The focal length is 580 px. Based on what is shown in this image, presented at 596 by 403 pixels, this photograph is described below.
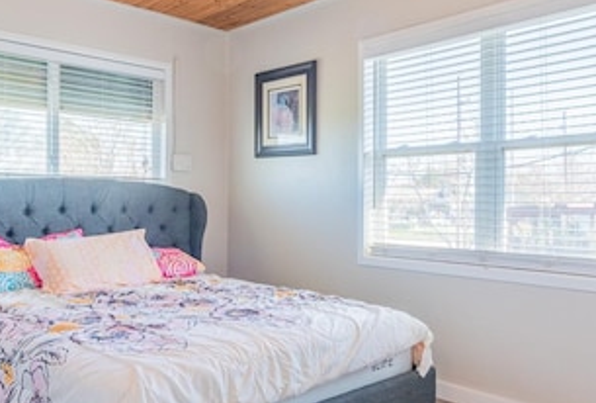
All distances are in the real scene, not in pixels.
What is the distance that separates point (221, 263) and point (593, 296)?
293cm

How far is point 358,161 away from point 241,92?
139 cm

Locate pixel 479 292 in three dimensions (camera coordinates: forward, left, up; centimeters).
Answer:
(312, -99, -49)

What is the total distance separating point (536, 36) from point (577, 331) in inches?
57.8

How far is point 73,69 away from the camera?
3.99 meters

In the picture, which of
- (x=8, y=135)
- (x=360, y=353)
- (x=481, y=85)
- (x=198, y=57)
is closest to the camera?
(x=360, y=353)

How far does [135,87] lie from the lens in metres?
4.30

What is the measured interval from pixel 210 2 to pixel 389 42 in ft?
4.49

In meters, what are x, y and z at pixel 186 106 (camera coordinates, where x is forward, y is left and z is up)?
(4.55, 0.86, 0.73)

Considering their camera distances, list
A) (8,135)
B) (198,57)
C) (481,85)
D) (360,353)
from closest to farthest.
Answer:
(360,353), (481,85), (8,135), (198,57)

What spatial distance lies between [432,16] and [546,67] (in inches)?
30.7

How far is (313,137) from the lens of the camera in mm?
4072

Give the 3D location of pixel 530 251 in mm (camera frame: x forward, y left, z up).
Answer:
(2928, -1184, -253)

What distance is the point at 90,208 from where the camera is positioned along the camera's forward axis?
3.94m

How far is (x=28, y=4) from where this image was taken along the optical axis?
3.77 metres

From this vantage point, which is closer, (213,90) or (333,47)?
(333,47)

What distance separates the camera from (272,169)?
4414 mm

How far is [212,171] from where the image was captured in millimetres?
4732

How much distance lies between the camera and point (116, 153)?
13.8ft

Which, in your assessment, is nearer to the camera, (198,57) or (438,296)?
(438,296)

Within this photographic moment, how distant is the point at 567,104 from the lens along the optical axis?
9.12ft

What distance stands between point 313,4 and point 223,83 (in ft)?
3.57

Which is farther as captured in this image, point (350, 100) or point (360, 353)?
point (350, 100)
